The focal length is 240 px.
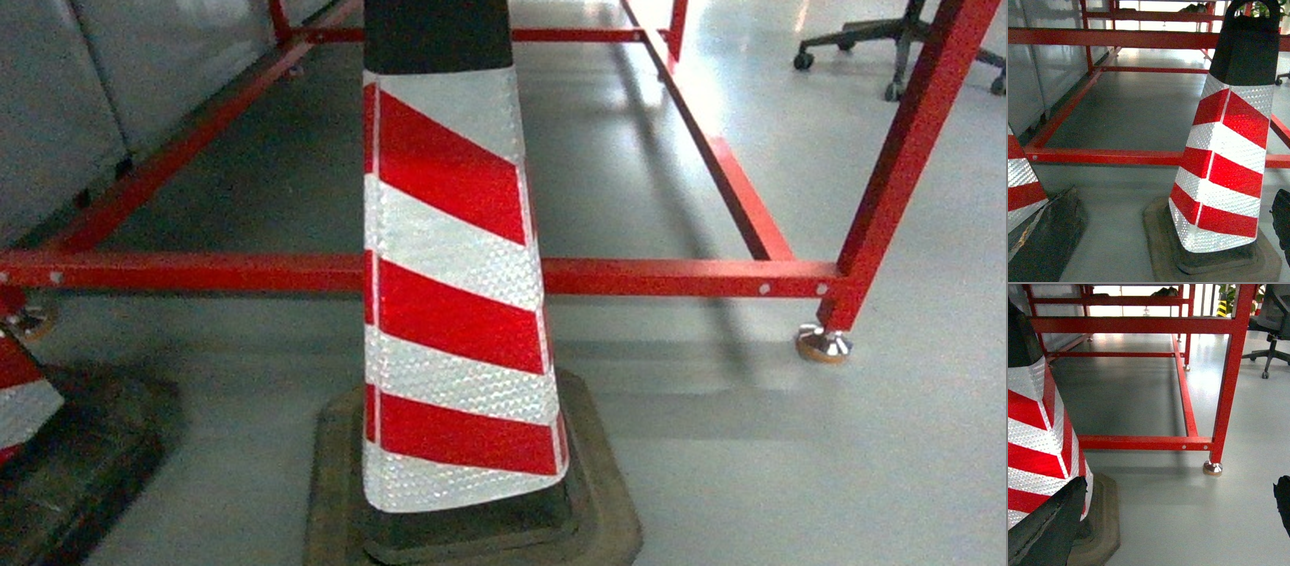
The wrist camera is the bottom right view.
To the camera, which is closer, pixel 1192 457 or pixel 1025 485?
pixel 1025 485

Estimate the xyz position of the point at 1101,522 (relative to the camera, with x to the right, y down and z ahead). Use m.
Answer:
(-0.143, 0.294, 0.703)

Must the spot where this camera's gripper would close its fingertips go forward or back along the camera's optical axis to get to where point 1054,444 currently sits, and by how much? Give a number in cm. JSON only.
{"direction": "forward", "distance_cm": 43.1}

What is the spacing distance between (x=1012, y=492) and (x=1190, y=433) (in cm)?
61.7

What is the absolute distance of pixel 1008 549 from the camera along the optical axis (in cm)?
6.0

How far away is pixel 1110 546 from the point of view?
25.32 inches

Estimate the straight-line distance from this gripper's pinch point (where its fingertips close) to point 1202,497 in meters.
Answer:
0.781

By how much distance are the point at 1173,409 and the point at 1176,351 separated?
88.0 centimetres

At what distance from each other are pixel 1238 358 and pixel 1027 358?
542 mm

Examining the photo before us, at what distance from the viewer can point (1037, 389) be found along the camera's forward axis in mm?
483

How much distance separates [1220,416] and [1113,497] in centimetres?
44.9

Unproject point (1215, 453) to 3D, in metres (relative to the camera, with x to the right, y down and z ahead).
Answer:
(0.251, 0.108, 0.880)

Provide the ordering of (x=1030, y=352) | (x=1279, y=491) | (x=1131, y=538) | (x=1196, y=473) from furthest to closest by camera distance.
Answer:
(x=1196, y=473) > (x=1131, y=538) > (x=1030, y=352) > (x=1279, y=491)

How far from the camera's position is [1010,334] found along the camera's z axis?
44.1 cm

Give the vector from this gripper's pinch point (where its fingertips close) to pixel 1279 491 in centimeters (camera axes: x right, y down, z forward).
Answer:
(4.3, 0.3, -0.4)

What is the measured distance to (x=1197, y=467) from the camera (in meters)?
0.961

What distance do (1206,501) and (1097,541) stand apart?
0.380 m

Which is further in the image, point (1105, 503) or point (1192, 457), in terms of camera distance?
point (1192, 457)

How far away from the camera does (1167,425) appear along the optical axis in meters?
1.245

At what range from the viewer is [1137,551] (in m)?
0.655

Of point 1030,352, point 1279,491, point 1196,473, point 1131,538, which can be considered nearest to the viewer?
point 1279,491

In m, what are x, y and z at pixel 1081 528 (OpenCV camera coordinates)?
(-0.182, 0.280, 0.633)

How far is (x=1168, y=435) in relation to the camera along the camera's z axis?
46.00 inches

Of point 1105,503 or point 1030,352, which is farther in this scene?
point 1105,503

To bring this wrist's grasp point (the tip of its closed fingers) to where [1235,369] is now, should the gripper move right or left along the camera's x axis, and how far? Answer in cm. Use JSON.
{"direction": "right", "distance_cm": 24.5}

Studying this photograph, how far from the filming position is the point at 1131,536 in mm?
695

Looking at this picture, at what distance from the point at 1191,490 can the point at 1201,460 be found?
7.06 inches
